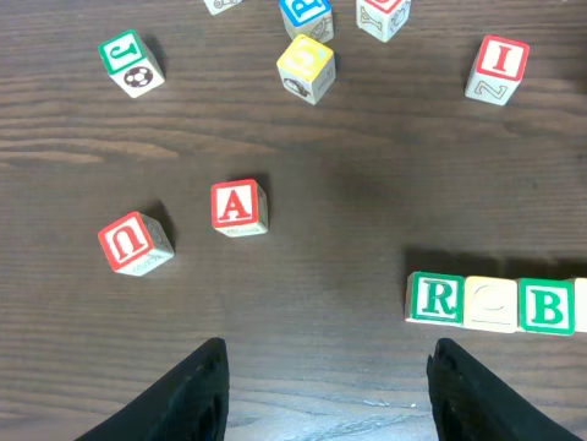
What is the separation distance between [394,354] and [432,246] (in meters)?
0.07

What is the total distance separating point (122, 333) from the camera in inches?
11.13

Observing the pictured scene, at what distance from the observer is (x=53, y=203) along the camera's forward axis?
1.033 feet

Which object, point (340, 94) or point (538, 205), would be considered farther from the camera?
point (340, 94)

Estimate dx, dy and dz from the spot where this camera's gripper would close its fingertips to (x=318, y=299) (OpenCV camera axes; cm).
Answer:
(1.0, 1.9, 17.2)

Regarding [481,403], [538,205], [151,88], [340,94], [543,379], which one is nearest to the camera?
[481,403]

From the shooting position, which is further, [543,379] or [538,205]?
[538,205]

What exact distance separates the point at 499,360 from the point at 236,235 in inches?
7.48

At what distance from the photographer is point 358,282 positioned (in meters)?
0.27

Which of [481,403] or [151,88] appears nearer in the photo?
[481,403]

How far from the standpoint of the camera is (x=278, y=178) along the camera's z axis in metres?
0.29

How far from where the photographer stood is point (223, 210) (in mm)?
259

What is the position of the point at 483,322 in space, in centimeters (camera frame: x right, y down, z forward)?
(10.9, 5.9, 21.9)

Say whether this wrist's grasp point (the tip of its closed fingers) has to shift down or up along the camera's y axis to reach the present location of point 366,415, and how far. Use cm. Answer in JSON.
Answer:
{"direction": "down", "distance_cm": 8.9}

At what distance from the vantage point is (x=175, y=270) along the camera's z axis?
0.943 feet

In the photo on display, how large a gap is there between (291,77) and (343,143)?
0.06m

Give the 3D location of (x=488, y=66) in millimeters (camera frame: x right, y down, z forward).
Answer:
(130, -102, 253)

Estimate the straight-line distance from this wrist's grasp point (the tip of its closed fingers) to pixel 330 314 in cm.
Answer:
17.2

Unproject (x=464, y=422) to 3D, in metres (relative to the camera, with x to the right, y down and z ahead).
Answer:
(0.027, 0.032, 0.061)

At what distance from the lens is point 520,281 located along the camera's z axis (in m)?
0.22

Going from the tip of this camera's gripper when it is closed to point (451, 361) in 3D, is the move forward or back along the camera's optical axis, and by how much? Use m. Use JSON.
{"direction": "back", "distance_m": 0.017}

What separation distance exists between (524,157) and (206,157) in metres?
0.23

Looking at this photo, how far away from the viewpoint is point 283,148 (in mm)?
296

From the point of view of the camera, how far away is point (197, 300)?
0.28 metres

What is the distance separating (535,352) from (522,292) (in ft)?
0.16

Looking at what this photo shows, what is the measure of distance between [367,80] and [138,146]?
0.18 meters

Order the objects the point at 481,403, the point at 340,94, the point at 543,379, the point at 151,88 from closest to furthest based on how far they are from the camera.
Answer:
the point at 481,403 → the point at 543,379 → the point at 340,94 → the point at 151,88
